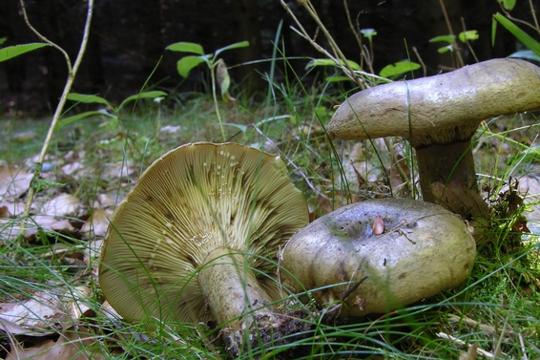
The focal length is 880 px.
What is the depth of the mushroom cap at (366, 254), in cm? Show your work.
Opposite edges: (285, 286), (468, 225)
Real span ≈ 9.1 cm
Span in pixels = √((468 - 285)² + (286 - 225)²) = 193 px
Depth = focal length × real span / span in pixels = 880 × 9.1 / 193 = 41.5 cm
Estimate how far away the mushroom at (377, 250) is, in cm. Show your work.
Opposite edges: (284, 286), (468, 225)
Real span ≈ 9.1 cm
Span in pixels = √((468 - 284)² + (286 - 225)²) = 194 px
Depth = focal length × real span / span in pixels = 880 × 9.1 / 194 = 41.3 cm
